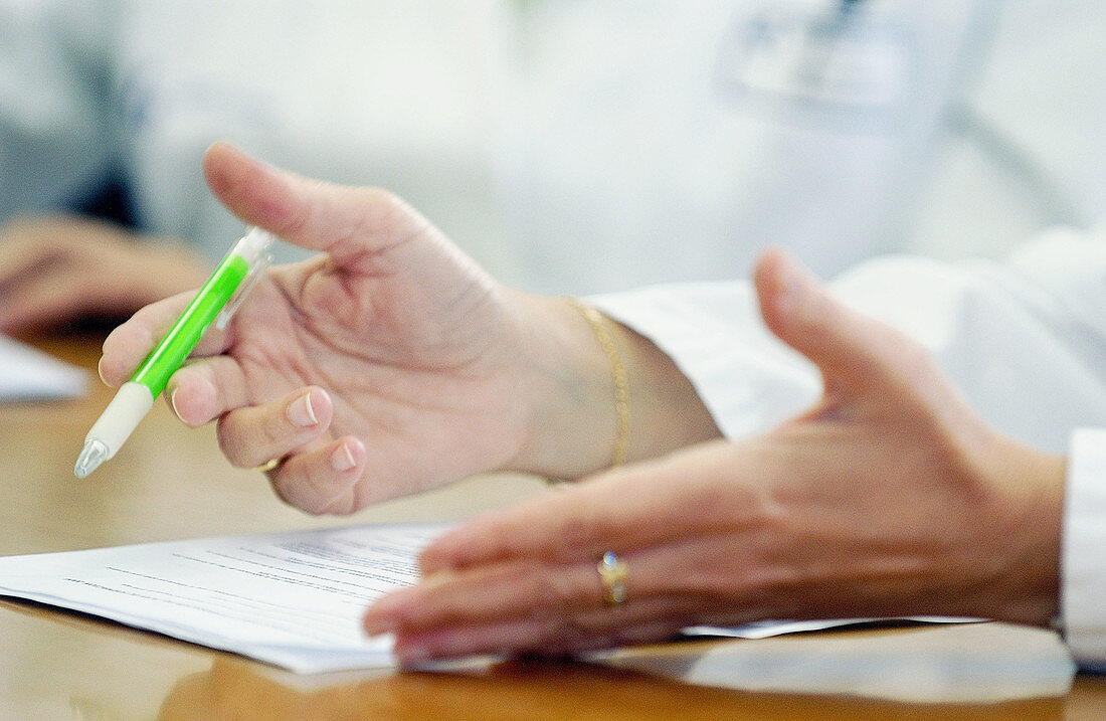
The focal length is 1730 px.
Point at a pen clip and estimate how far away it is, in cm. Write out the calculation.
Pixel: (243, 290)
Endpoints: (216, 329), (268, 252)
Size in pixels = √((268 - 216)² + (329 - 252)²) = 93 px
True size ≈ 3.3 cm
Depth = focal length × true size / size in pixels = 1730 × 3.3 / 93 = 61.4 cm
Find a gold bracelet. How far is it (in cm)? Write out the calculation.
Pixel: (616, 375)
Endpoints: (594, 309), (625, 462)
Size in pixels = √((625 - 594)² + (462 - 309)²) = 156 px
True size ≈ 6.7 cm
Depth = focal length × true size / size in pixels = 1730 × 6.7 / 156 = 74.3 cm
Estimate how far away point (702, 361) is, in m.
0.732
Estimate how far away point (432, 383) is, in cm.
66.7
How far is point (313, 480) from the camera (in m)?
0.605
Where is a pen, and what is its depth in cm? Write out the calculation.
Pixel: (177, 347)
Endpoints: (75, 474), (267, 234)
Size in pixels = √((267 - 75)² + (474 - 234)²) = 307 px
True size ≈ 10.3 cm
Depth = focal length × true size / size in pixels = 1730 × 10.3 / 307 = 58.0 cm
